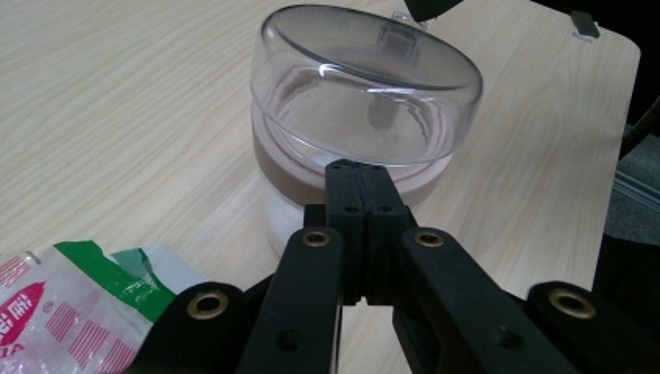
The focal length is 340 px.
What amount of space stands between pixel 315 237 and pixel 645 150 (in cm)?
146.5

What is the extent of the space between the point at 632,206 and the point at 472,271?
125.7 cm

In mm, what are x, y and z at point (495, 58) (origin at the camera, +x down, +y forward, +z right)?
(-123, 320, 160)

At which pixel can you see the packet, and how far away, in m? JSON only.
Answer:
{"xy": [70, 310], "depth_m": 0.120}

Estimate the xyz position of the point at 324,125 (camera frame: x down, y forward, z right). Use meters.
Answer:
(-0.021, 0.115, -0.001)

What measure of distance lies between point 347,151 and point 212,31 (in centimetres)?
25.0

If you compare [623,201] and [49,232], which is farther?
[623,201]

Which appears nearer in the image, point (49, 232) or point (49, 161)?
point (49, 232)

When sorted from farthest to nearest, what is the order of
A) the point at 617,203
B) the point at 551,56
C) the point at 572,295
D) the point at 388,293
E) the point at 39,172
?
the point at 617,203, the point at 551,56, the point at 39,172, the point at 388,293, the point at 572,295

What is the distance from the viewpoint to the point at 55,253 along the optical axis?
5.36 inches

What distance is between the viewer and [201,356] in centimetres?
4.8

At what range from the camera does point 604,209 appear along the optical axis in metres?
0.232

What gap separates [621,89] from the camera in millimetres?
312

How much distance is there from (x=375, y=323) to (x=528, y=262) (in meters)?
0.104

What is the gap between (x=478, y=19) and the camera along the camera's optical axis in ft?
1.174

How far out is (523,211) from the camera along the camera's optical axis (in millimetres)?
225

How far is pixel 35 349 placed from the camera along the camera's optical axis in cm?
11.6

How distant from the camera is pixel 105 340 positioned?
0.116 m
